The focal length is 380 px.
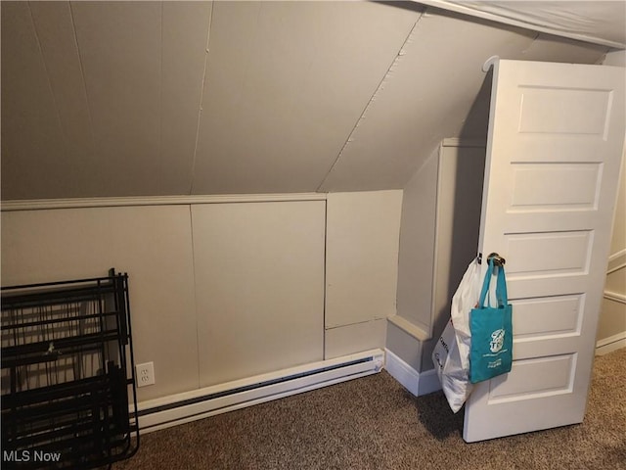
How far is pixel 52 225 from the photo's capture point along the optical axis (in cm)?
160

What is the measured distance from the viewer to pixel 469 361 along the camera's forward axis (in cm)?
157

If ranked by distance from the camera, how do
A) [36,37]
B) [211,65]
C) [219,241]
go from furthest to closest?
[219,241]
[211,65]
[36,37]

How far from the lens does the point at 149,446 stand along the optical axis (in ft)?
5.70

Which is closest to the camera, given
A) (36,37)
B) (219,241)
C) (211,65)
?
(36,37)

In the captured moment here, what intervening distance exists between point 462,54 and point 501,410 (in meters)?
1.57

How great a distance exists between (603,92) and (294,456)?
2.04 metres

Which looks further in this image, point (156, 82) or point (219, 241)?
point (219, 241)

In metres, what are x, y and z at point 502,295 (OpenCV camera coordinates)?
(0.79, 0.25, 1.58)

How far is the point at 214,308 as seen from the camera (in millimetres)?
1944

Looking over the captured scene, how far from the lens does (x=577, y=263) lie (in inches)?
66.8

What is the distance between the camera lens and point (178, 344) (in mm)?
1899

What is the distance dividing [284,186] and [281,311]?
69 centimetres

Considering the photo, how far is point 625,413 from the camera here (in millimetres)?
1962

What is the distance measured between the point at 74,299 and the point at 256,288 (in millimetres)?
826

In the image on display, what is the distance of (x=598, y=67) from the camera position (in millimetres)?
1548

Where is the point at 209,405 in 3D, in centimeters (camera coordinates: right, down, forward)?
(-52, 87, 193)

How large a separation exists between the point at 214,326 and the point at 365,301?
2.94 feet

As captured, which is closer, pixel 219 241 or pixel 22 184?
pixel 22 184

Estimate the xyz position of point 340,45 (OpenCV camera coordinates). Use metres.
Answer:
(0.10, -0.65, 1.31)

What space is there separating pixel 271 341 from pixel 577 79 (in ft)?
6.14

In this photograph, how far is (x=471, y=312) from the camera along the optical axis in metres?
1.54

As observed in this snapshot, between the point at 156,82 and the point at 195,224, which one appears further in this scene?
the point at 195,224
